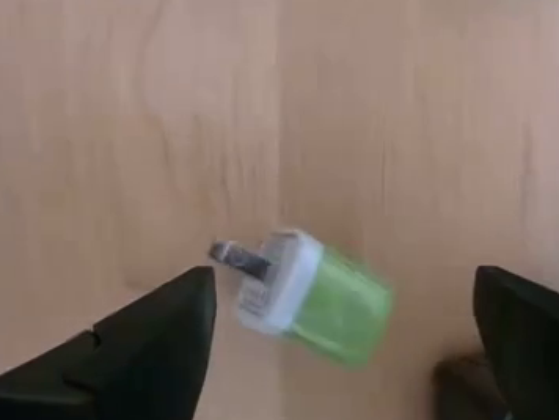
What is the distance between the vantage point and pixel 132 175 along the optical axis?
0.467ft

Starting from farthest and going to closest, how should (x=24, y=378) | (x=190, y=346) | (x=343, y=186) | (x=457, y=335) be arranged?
(x=457, y=335), (x=343, y=186), (x=190, y=346), (x=24, y=378)

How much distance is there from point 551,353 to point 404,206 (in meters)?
0.09

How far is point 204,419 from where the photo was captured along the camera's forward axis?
159 mm

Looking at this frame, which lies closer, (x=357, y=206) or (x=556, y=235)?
(x=357, y=206)

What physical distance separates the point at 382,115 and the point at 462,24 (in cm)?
4.2

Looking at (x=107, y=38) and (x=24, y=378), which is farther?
(x=107, y=38)

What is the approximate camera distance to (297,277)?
0.422 ft

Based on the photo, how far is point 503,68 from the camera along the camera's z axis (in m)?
0.17

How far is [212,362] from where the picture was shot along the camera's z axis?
0.517ft

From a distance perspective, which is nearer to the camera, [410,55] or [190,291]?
[190,291]

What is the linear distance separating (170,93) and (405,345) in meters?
0.12

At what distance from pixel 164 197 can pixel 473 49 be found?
0.11 meters

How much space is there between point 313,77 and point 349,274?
6.0cm

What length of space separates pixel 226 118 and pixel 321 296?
0.188 feet

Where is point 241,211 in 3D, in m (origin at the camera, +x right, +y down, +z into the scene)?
(-0.011, 0.000, 0.153)

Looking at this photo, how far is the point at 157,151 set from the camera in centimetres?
14.3

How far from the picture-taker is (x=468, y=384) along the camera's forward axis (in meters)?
0.16

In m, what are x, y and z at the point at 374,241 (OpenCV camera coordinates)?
(0.031, 0.010, 0.168)

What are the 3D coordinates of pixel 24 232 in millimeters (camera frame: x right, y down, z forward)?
(-67, 6, 136)

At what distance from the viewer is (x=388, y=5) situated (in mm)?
157

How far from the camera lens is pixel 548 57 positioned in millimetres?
178

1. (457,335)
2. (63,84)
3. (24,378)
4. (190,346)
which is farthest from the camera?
(457,335)
